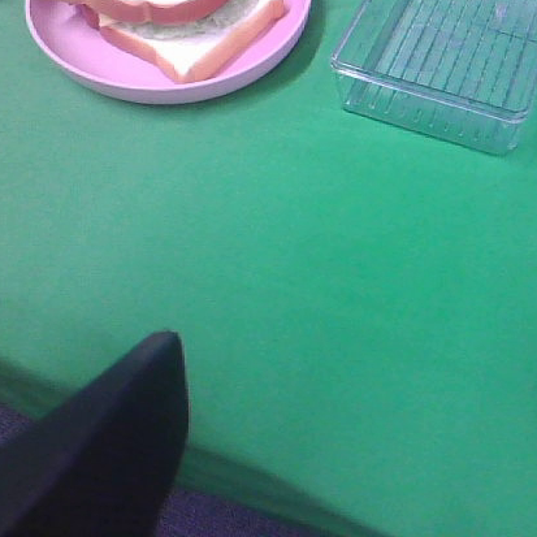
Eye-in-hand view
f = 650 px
What's the horizontal offset of the plate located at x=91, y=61 from the tool tip in this view? [cm] Digits only. Positive means right.

-18.5

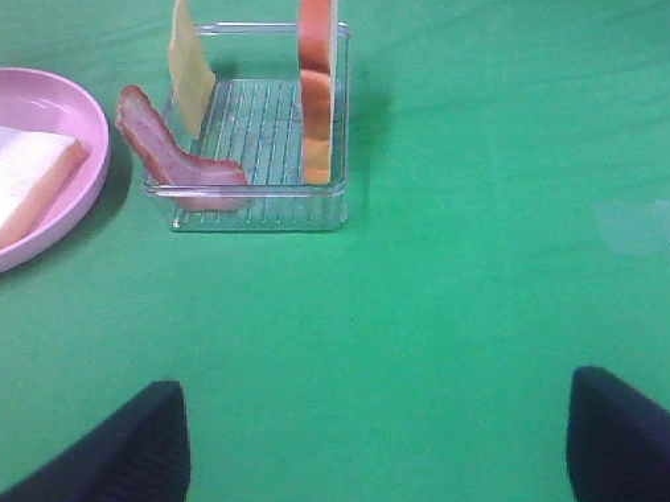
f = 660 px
What's the horizontal offset of the bread slice located at x=7, y=173 from the tool tip in this view? [cm] Digits only. Count right as positive.

-24.3

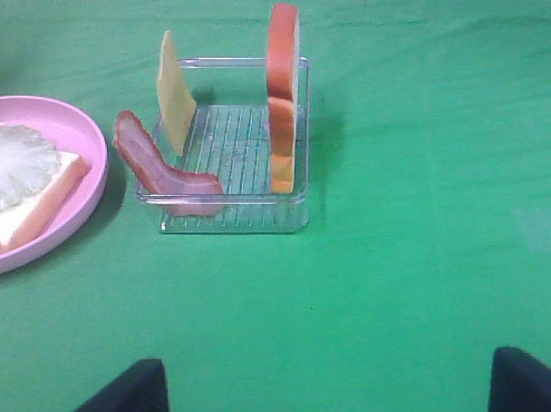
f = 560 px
What's the horizontal offset of the bread slice located at x=6, y=231 from the tool tip in this view? [cm] Digits only. Count right as positive.

-23.8

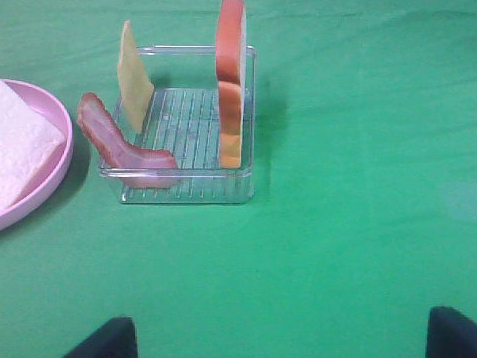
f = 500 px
What's the horizontal offset of the bread slice located at x=232, y=20 from the tool tip in this view? [cm] Digits only. Use signs: + is right.

-2.9

